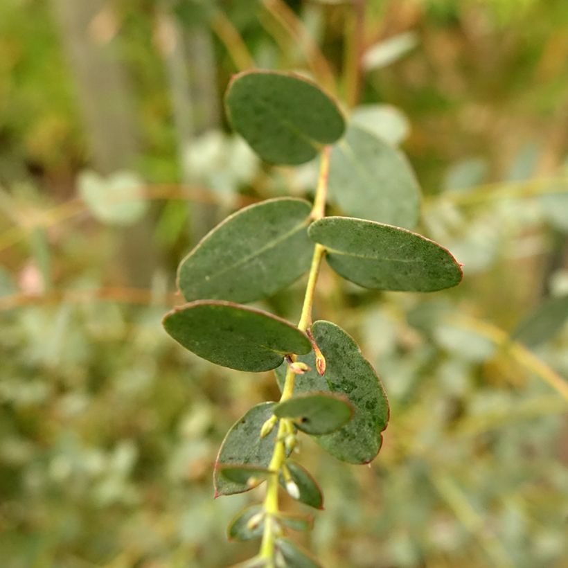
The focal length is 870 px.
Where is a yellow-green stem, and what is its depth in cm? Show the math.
Location: (291, 375)
Edge pixels: (267, 565), (329, 146)
Size in pixels = sqrt((329 - 267)**2 + (565 - 146)**2) = 424 px
Actual size ~ 9.4 cm
Depth = focal length * actual size / size in pixels = 870 * 9.4 / 424 = 19.3 cm
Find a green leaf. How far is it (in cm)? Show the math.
Location: (384, 255)
Edge pixels: (308, 233), (460, 278)
Size in pixels = sqrt((460 - 308)**2 + (278 - 233)**2) = 159 px
Actual size ~ 3.5 cm
Depth = focal length * actual size / size in pixels = 870 * 3.5 / 159 = 19.2 cm
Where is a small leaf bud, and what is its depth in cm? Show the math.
Location: (317, 354)
Edge pixels: (308, 327), (323, 374)
Size in pixels = sqrt((323 - 308)**2 + (374 - 327)**2) = 49 px
Actual size ~ 1.1 cm
Depth = focal length * actual size / size in pixels = 870 * 1.1 / 49 = 19.5 cm
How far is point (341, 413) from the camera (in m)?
0.171
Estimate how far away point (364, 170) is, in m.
0.254
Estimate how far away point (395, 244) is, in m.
0.187
